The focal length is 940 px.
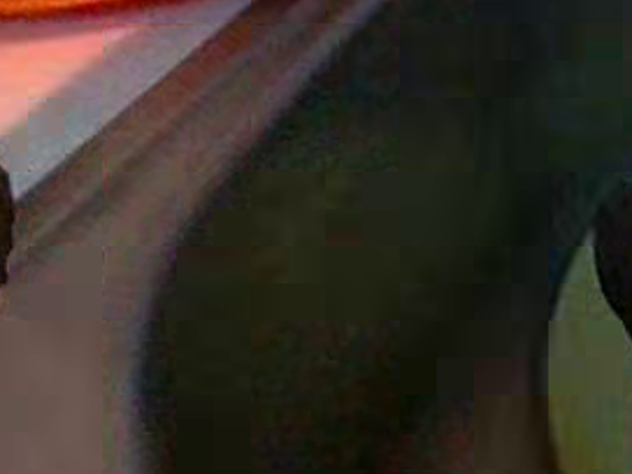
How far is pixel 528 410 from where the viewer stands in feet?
1.118

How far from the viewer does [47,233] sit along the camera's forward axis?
20.2cm

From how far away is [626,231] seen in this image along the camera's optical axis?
0.330 feet

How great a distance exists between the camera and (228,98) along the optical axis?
0.770 ft

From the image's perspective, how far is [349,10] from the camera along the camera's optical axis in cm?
26.5

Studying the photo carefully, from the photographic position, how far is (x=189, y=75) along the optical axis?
0.797 feet

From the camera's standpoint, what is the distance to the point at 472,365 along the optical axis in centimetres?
33.9

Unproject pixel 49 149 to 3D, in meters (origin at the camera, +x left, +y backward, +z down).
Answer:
(0.067, -0.226, -0.022)

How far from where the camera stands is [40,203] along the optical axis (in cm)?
21.0

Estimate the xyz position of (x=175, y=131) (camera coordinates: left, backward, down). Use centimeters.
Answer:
(3.5, -22.4, -2.7)

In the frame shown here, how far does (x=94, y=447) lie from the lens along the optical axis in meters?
0.156
